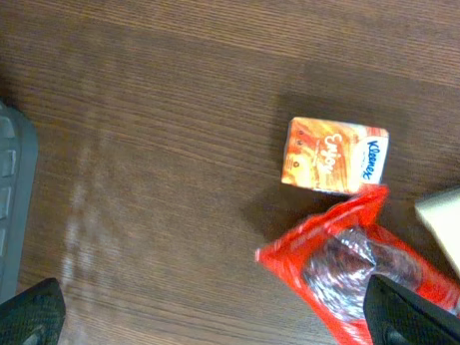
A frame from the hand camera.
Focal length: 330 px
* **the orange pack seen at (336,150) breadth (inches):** 3
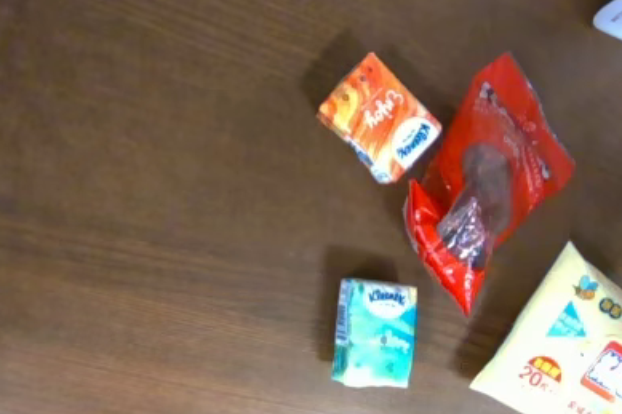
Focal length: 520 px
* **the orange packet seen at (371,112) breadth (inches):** 3
